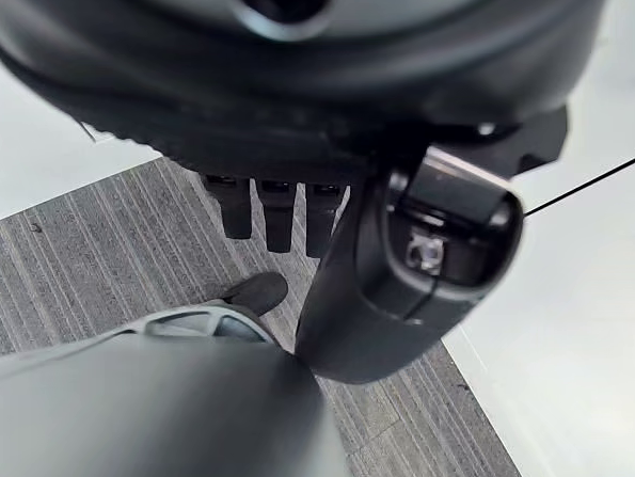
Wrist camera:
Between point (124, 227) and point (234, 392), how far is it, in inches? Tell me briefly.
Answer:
The distance separating point (234, 392) and point (124, 227) is roughly 23.9 in.
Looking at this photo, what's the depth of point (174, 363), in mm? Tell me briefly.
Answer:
Point (174, 363) has a depth from the camera of 125 mm.
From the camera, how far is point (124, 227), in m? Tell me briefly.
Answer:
From the viewpoint of this photo, point (124, 227) is 0.619 m away.
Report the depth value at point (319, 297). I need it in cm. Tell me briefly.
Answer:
The estimated depth of point (319, 297) from the camera is 7.6 cm.
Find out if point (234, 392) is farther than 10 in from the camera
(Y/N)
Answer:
N
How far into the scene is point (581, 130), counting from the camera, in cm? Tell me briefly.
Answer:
The camera is separated from point (581, 130) by 23.0 cm.
